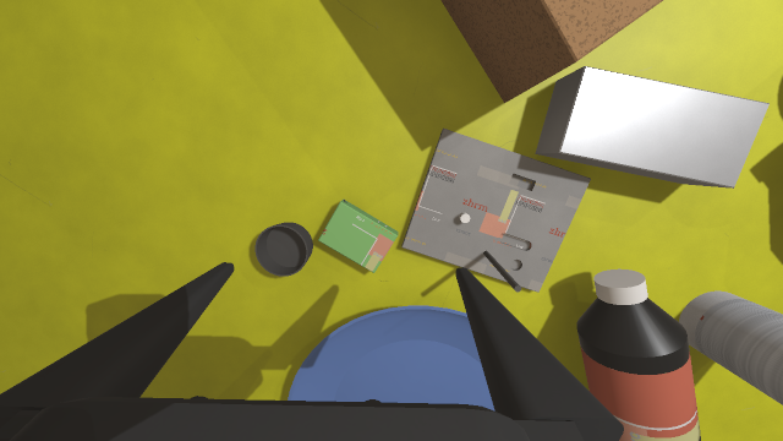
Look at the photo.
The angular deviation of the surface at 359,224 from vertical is 90°.
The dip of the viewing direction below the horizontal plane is 79°.
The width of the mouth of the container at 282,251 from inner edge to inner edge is 0.040 metres.
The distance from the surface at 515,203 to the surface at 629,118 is 0.087 metres.
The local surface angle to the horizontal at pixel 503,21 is 90°.
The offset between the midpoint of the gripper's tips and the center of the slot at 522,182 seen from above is 0.121 metres.
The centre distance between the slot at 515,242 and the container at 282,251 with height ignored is 0.185 metres.
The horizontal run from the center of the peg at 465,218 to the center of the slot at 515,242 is 0.046 metres.
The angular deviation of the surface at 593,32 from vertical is 90°.
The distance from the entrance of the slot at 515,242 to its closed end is 0.004 metres.
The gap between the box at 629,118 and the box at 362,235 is 0.123 metres.
